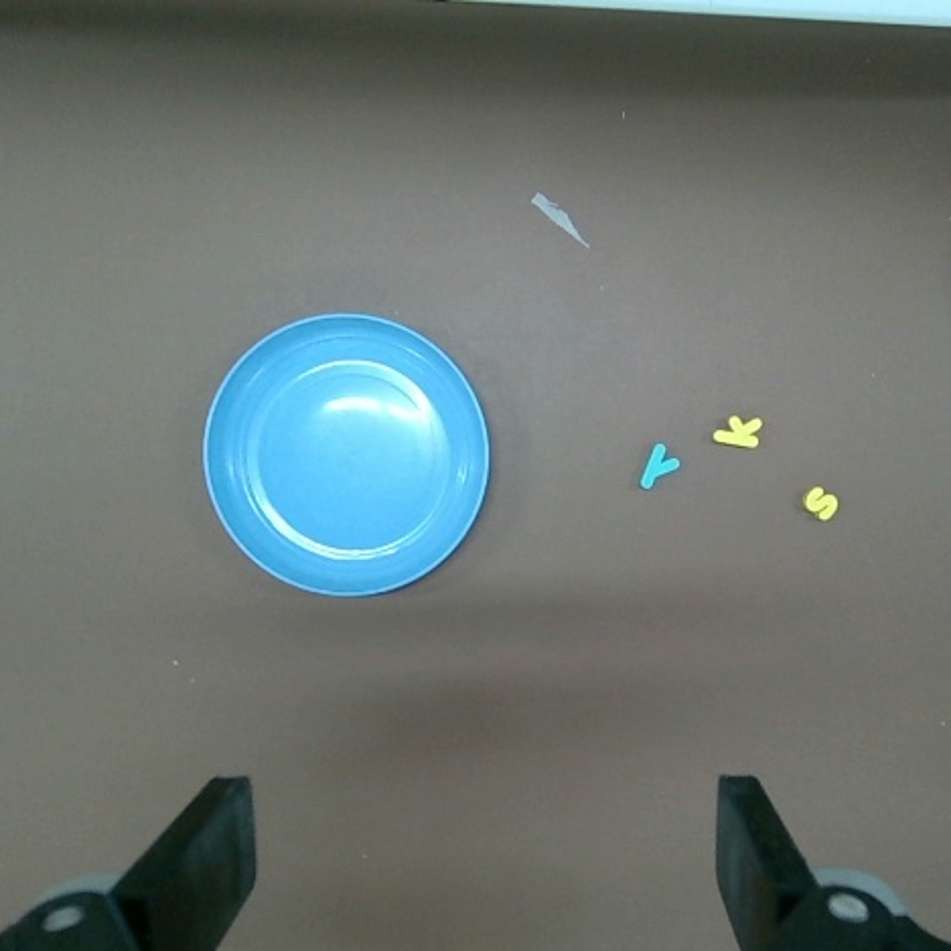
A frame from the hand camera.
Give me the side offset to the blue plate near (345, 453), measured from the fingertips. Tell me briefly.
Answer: It's 12.9 centimetres left.
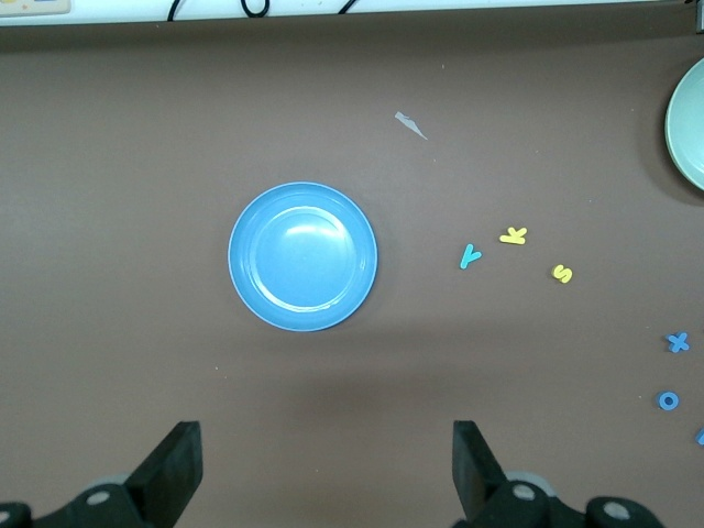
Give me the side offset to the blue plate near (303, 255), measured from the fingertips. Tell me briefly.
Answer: It's 6.2 centimetres left.
